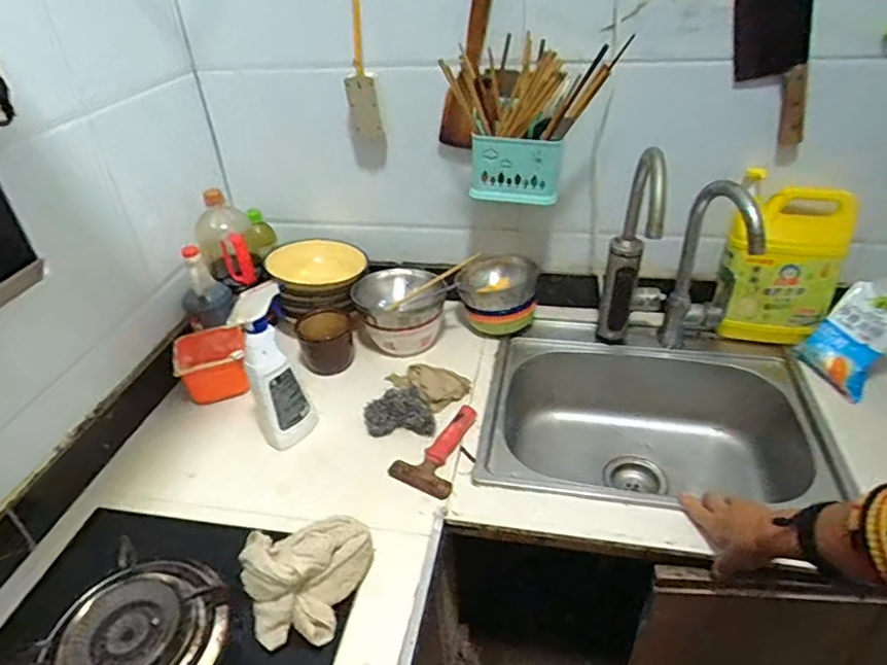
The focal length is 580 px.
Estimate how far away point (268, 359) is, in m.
0.843
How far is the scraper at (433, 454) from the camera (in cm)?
88.0
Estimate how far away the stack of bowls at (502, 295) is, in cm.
112.6
